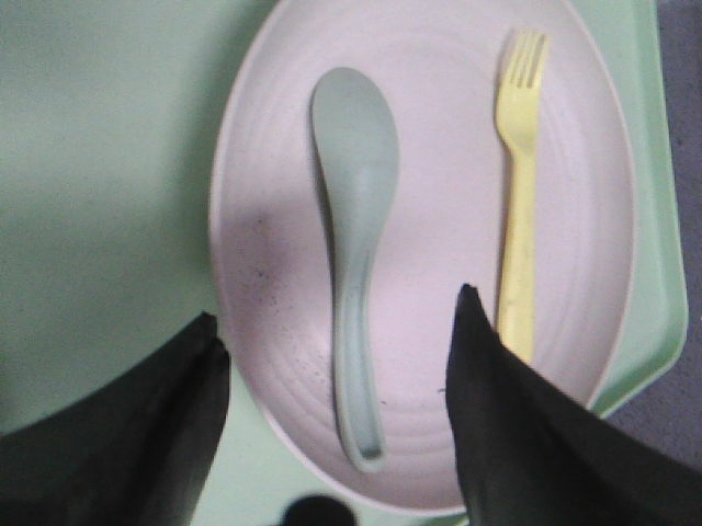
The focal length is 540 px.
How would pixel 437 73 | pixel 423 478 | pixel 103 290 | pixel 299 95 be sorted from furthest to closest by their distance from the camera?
pixel 437 73
pixel 423 478
pixel 299 95
pixel 103 290

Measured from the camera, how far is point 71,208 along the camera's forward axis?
0.523 feet

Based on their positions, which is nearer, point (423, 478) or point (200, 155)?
point (200, 155)

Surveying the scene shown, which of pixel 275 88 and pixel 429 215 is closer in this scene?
pixel 275 88

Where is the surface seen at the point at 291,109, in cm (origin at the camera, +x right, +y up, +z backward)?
(-2.1, 4.5, -18.7)

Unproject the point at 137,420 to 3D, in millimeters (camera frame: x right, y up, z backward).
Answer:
(-31, -26, -78)

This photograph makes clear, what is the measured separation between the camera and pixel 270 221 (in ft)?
0.625

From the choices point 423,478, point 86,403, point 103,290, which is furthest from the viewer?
point 423,478

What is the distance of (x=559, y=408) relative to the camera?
0.082 meters

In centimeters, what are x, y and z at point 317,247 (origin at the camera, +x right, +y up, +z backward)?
(-1.3, -0.3, -20.1)

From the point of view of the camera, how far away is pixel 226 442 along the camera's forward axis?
18.7cm

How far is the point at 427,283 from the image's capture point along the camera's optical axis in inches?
9.30

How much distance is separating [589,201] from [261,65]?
19.8 centimetres

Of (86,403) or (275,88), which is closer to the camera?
(86,403)

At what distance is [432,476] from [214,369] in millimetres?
138

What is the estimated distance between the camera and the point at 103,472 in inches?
2.76

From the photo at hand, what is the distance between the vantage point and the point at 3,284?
15.0cm

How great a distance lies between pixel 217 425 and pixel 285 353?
0.258ft

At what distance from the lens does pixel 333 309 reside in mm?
207

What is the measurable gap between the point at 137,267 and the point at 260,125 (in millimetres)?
60

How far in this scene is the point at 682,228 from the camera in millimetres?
385

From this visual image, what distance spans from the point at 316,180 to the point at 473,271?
0.097m
